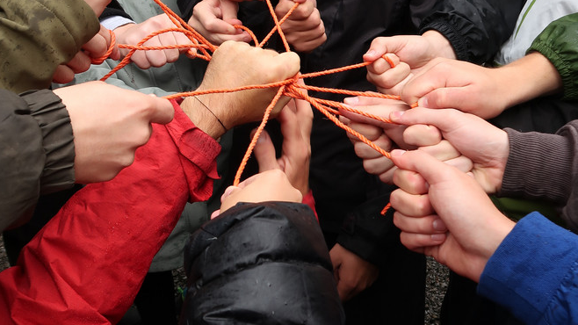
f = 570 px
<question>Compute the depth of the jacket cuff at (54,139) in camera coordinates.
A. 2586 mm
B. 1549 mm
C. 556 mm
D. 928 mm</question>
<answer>C.</answer>
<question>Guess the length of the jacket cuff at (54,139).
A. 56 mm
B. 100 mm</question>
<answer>B.</answer>
